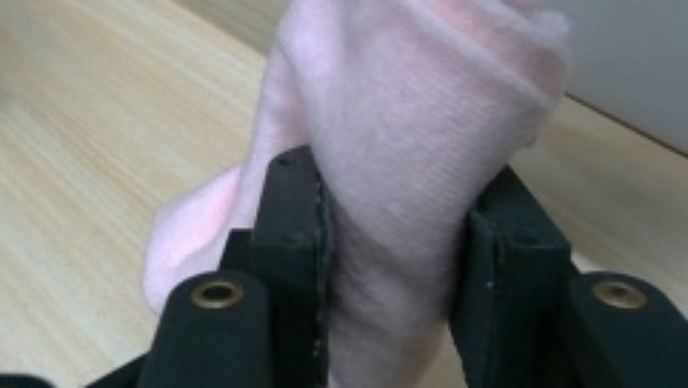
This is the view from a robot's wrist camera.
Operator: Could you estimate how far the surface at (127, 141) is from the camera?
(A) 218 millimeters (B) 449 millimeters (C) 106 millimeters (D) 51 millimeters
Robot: A
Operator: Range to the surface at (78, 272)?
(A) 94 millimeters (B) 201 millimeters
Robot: B
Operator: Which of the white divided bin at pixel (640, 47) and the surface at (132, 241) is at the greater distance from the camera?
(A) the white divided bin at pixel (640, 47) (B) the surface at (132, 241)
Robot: B
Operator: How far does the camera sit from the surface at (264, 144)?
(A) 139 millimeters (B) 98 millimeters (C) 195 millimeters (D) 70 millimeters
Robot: B
